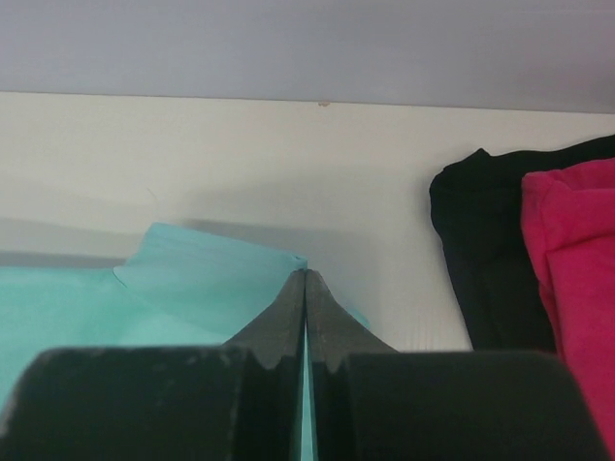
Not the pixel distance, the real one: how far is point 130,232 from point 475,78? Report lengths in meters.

about 0.315 m

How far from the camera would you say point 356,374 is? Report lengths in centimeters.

about 3.3 cm

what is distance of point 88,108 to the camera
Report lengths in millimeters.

about 386 mm

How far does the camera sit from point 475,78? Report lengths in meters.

about 0.280 m

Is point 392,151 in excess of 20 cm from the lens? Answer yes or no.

yes

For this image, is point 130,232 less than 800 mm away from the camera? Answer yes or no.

yes

